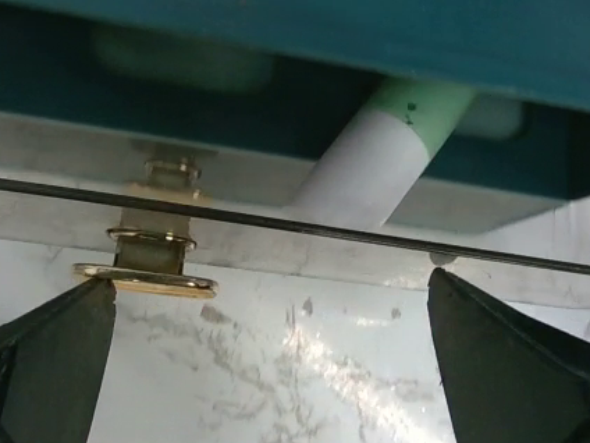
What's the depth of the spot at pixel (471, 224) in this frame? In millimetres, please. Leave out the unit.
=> 282
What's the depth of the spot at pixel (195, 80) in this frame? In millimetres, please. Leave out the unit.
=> 204
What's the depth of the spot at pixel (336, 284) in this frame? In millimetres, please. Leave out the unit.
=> 287
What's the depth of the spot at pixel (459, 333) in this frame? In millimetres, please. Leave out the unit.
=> 126
